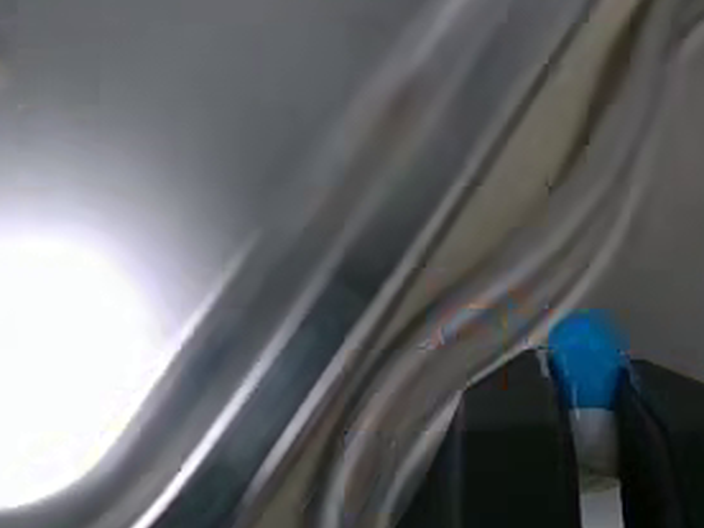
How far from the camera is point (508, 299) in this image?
0.140 m

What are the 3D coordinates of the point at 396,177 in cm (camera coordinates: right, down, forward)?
(0.7, -1.2, 14.6)

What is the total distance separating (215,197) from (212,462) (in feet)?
0.185

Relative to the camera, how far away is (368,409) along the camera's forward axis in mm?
130

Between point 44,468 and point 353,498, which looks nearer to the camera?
point 353,498

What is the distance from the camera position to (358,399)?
13.1 centimetres

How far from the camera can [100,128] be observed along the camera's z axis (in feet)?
0.582

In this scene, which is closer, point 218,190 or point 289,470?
point 289,470

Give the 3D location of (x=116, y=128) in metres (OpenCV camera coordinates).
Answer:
(-0.039, -0.023, 0.177)

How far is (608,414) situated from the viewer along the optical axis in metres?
0.095

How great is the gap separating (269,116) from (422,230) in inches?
1.97

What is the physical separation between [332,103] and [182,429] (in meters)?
0.062

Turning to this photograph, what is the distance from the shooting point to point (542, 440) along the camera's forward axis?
0.248 ft

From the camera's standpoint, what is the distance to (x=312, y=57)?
0.182 metres

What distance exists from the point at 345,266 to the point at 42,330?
2.09 inches

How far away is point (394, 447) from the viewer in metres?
0.131

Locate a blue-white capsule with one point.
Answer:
(582, 350)

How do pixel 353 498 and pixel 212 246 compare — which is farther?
pixel 212 246
